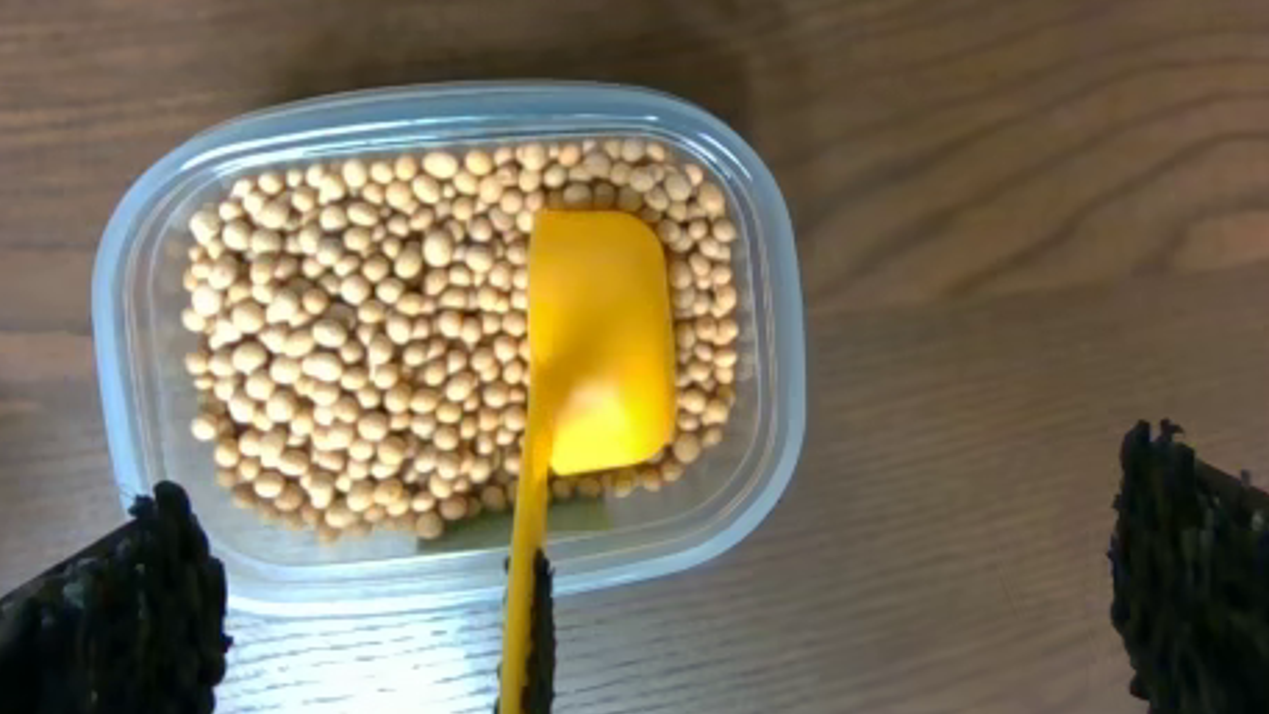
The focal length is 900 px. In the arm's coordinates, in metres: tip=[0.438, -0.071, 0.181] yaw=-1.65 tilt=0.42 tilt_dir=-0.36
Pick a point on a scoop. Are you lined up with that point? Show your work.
Scoop: at (601, 301)
Where the gripper would land: (573, 367)
Offset right in the image: about 0.007 m
Offset up in the image: about 0.015 m
Image right, in the arm's axes = (cos(yaw), sin(yaw)) = (cos(-1.65), sin(-1.65)) = (-0.079, -0.997)
Image up, in the arm's axes = (-sin(yaw), cos(yaw)) = (0.997, -0.079)
Move = offset right * image right + offset up * image up = 0.007 * (-0.079, -0.997) + 0.015 * (0.997, -0.079) = (0.014, -0.008) m
Target = tip + move = (0.438, -0.071) + (0.014, -0.008) = (0.452, -0.079) m
Distance to move = sqrt(0.014^2 + (-0.008)^2) = 0.016 m
Lined up (within 0.02 m)? 0.016 < 0.02, so yes
